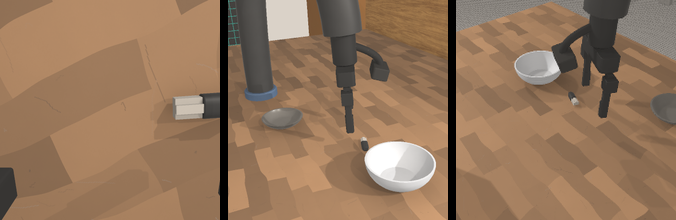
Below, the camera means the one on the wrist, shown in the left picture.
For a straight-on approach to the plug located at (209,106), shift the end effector 0.048m right and 0.027m up.
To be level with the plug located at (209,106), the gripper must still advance 0.026m.
